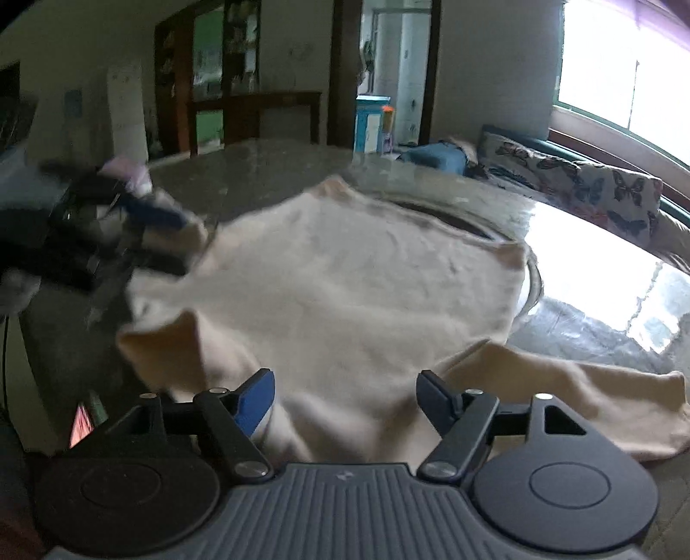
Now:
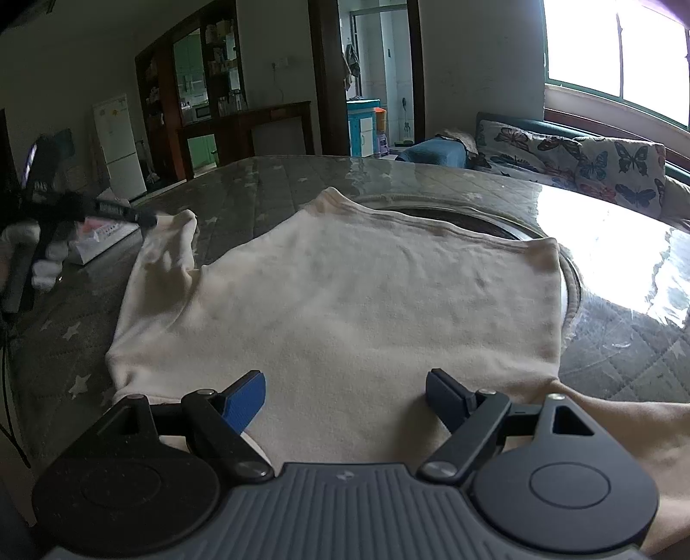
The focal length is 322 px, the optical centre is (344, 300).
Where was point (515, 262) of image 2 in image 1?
[486, 258]
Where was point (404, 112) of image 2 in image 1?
[412, 113]
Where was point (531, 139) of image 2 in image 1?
[531, 156]
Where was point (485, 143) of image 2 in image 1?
[486, 155]
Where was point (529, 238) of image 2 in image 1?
[503, 241]
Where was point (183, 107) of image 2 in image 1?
[196, 81]
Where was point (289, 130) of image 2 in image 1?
[297, 117]
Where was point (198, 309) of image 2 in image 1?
[211, 259]
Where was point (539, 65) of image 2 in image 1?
[550, 87]
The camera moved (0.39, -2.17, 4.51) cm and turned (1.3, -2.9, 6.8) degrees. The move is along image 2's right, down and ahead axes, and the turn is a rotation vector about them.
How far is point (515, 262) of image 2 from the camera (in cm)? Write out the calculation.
Match in image 1: (486, 258)
Lens distortion: too large to triangulate
Depth ≈ 26.1 cm
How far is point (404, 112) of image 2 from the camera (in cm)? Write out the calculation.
Match in image 1: (412, 113)
Lens distortion: too large to triangulate
Depth ≈ 397.3 cm
